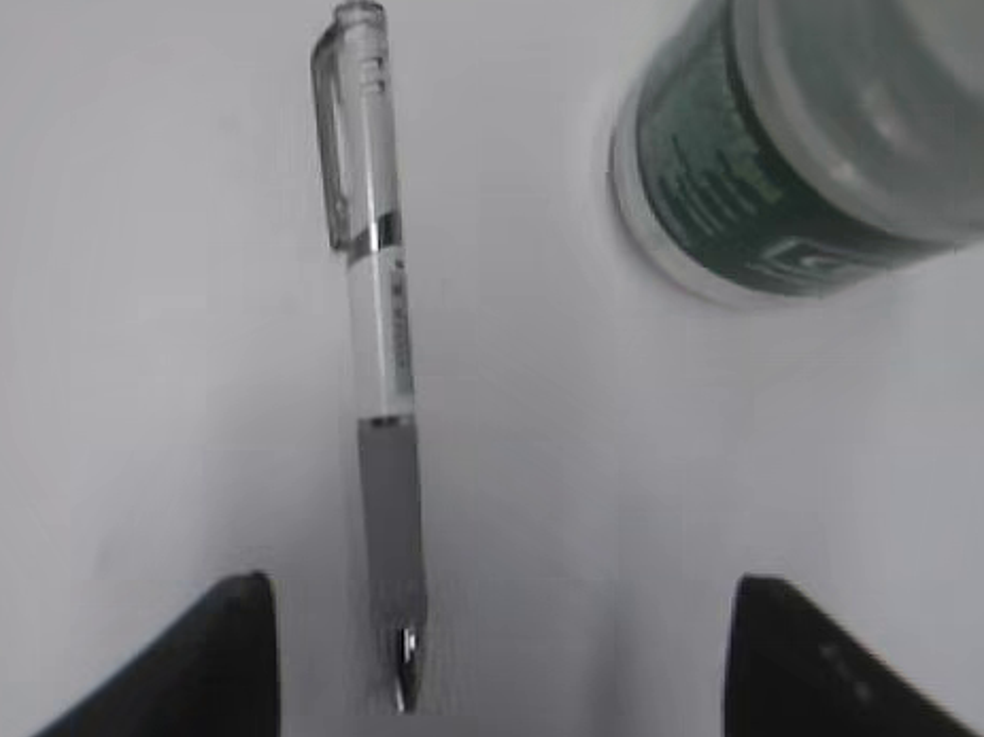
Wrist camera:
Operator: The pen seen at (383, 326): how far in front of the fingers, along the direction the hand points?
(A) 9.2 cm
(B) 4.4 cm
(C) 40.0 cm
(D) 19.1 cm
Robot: A
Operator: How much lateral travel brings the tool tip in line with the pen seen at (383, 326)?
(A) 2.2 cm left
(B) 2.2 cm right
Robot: A
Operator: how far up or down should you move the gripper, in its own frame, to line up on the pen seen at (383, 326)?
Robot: 1.2 cm up
